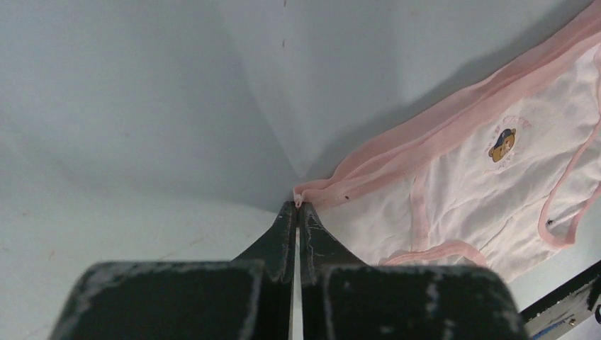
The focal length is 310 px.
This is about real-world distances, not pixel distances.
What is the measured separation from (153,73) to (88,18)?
2.2cm

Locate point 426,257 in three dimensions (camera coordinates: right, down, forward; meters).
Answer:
(0.083, 0.059, 0.204)

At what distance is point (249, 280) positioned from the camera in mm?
36

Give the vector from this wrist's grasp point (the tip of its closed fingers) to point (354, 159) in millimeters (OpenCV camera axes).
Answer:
(27, -25, 2)

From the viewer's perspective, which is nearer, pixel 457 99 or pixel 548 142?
pixel 457 99

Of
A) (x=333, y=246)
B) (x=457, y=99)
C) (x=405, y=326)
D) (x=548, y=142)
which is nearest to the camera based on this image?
(x=405, y=326)

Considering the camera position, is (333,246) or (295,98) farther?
(295,98)

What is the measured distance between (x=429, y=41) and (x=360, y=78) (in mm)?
37

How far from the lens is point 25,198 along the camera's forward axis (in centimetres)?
10.5

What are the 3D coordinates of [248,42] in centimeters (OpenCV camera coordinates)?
(-1.9, -4.6, 10.9)

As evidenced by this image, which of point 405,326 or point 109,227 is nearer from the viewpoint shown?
point 405,326

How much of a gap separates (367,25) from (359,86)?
0.96 inches

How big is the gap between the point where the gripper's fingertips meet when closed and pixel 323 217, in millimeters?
18

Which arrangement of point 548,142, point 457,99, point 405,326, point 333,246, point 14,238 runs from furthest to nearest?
1. point 548,142
2. point 457,99
3. point 14,238
4. point 333,246
5. point 405,326

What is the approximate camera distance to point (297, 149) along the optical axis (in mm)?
137

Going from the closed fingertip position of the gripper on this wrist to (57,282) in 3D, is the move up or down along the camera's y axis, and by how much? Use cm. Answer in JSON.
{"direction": "down", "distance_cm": 2.7}

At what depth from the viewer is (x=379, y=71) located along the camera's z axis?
0.439 ft

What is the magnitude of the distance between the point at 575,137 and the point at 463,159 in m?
0.102

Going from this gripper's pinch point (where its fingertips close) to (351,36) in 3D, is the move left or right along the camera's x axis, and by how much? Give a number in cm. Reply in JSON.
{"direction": "right", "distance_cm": 2.1}

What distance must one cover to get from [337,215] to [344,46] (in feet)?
0.279

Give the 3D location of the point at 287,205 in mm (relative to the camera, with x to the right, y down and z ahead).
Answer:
(-7, 16, 135)

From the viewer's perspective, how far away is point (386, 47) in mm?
130

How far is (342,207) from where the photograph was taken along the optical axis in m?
0.162

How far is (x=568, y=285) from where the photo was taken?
376mm

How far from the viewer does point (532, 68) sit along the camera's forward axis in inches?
6.49

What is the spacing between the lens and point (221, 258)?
15.0 centimetres

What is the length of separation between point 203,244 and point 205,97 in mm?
69
